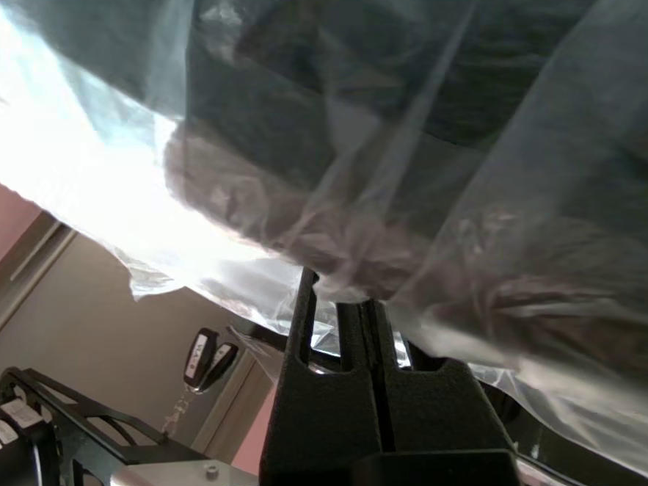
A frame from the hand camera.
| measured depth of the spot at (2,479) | 425 mm |
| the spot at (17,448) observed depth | 441 mm |
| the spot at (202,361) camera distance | 445 mm |
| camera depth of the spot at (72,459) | 447 mm |
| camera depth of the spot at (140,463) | 402 mm |
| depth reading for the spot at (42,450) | 450 mm |
